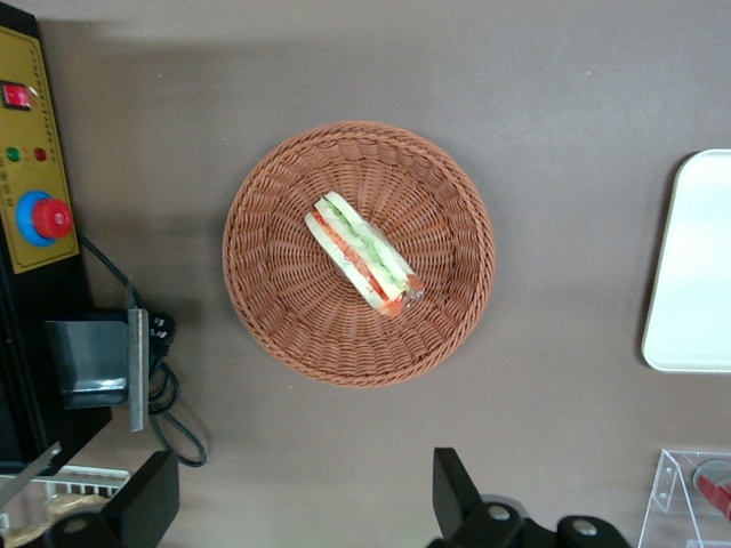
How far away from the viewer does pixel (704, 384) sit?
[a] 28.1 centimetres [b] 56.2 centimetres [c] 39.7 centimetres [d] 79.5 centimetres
[b] 56.2 centimetres
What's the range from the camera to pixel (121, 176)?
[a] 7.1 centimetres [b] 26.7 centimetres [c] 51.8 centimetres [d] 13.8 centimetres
[c] 51.8 centimetres
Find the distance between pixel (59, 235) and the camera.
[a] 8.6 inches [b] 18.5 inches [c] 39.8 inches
[b] 18.5 inches
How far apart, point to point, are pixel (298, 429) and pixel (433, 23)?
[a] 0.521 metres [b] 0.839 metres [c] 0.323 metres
[a] 0.521 metres
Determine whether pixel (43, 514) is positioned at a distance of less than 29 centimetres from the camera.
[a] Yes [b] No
[b] No
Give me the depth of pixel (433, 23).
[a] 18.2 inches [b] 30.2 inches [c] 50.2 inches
[a] 18.2 inches
